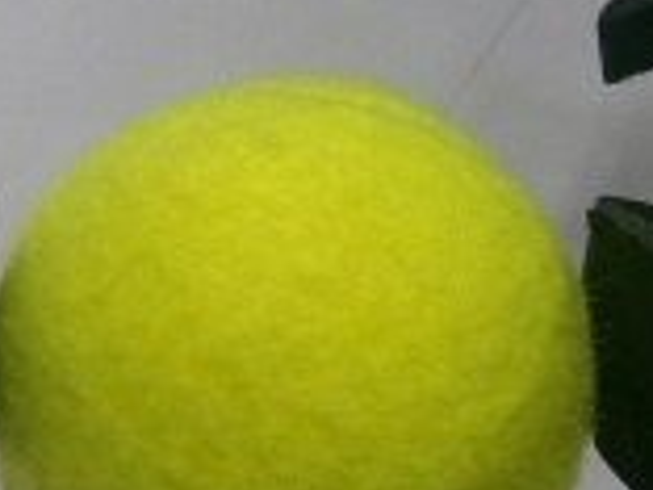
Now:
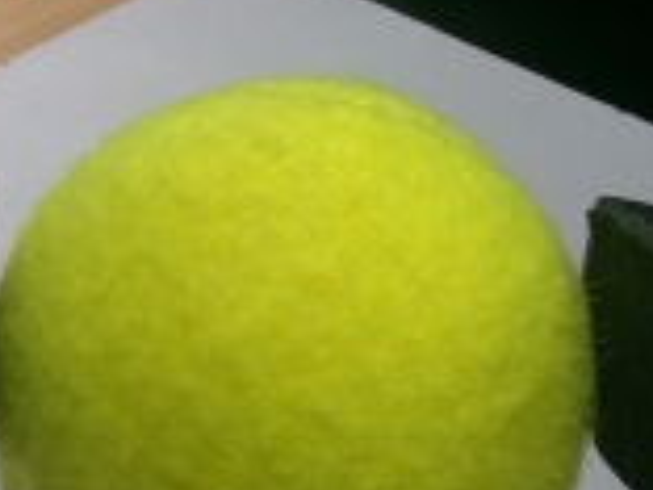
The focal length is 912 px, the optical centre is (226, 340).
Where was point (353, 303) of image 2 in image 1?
moved
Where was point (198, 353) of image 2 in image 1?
moved
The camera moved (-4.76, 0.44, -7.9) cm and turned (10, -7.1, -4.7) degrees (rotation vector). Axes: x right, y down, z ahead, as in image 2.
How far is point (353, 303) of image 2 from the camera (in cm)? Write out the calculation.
Match in image 1: it moved, so can't triangulate
Estimated depth ≈ 6.9 cm
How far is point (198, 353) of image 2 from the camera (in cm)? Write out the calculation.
Match in image 1: it moved, so can't triangulate
Estimated depth ≈ 6.9 cm
